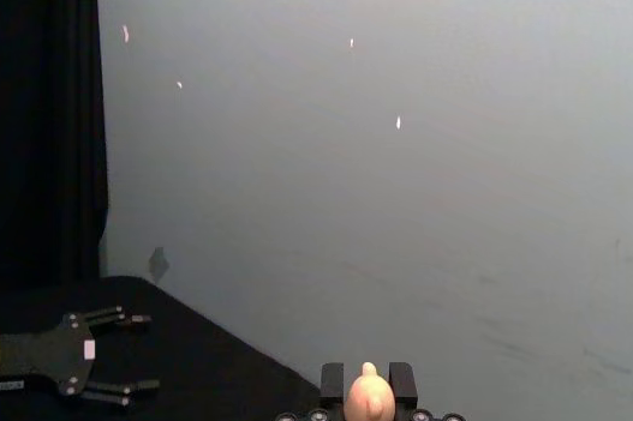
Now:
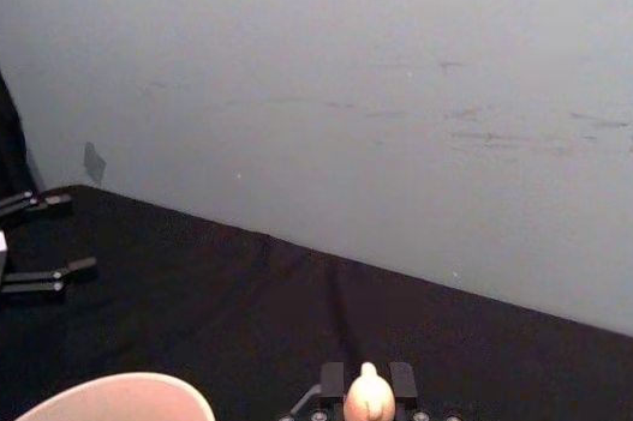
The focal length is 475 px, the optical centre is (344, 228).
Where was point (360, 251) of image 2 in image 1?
hidden
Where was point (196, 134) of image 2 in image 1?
[256, 268]
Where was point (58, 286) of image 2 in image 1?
[125, 401]
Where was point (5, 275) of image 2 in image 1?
[88, 381]
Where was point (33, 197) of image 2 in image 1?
[121, 311]
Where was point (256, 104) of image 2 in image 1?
[315, 261]
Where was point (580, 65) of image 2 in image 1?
[596, 312]
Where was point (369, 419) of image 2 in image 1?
moved
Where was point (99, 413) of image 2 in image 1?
out of view
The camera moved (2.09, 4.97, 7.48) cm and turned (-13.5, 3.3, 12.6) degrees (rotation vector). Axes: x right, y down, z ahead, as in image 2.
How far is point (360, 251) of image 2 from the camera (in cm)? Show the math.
Match in image 1: hidden, so can't triangulate
Depth ≈ 54.4 cm
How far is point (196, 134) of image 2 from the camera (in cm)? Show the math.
Match in image 1: (256, 268)
Lens distortion: small
With the camera's turn undone = (256, 268) rotated by (13.5, -3.3, -12.6) degrees = (226, 178)
Shift in y = 178 − 134 = 44 px
Pixels from centre = 178 − 228 = -50 px
Depth = (focal length × move down − pixels from centre × move ahead) / shift = (475 × 4.97 − (-50) × 7.48) / 44 = (2360.75 − (-374)) / 44 = 2734.75 / 44 = 62.2 cm
